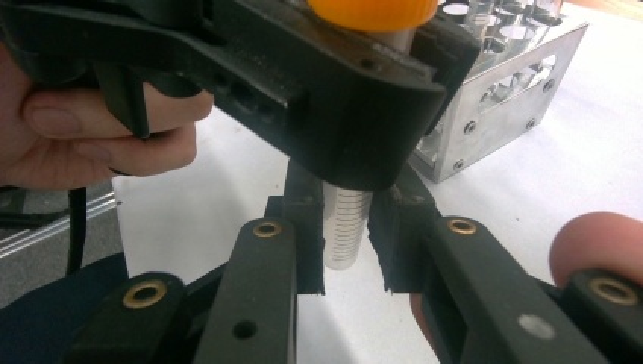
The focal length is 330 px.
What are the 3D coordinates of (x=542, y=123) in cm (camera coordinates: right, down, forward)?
(16.4, -4.3, 24.3)

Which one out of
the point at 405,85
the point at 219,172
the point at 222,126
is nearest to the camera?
the point at 405,85

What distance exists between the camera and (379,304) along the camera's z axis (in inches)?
6.62

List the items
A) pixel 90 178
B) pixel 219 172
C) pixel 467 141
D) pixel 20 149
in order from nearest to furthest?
1. pixel 20 149
2. pixel 90 178
3. pixel 467 141
4. pixel 219 172

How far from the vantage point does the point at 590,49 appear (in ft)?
0.98

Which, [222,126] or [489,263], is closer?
[489,263]

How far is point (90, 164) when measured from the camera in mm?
148

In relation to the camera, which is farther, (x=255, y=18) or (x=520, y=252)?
(x=520, y=252)

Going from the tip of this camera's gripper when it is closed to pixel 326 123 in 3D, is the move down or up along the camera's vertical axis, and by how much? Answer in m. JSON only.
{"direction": "up", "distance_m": 0.017}

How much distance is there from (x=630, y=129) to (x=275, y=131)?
28.1cm

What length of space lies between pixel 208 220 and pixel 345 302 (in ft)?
0.35

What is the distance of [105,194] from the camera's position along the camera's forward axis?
1.27 meters

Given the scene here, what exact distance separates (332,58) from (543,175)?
0.21 metres

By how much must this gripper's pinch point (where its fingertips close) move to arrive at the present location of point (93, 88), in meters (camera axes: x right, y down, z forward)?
(-0.089, -0.039, 0.003)

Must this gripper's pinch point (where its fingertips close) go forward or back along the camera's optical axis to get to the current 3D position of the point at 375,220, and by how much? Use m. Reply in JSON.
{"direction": "back", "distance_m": 0.019}

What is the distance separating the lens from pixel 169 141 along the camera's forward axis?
13.8cm

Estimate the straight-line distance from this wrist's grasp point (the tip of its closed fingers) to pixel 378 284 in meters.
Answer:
0.08

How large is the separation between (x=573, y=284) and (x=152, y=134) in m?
0.14

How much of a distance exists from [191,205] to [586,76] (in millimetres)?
332

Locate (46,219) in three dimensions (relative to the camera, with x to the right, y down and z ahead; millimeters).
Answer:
(-1070, 146, 1274)

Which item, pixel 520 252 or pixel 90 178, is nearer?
pixel 90 178

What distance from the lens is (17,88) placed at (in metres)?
0.10

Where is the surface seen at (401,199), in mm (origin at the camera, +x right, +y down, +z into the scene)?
(19, 4, 77)

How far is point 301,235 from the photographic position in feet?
0.26

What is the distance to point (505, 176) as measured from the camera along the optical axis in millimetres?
214

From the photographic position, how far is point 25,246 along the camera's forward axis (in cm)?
121.2

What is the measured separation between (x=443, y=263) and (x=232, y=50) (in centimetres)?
5.9
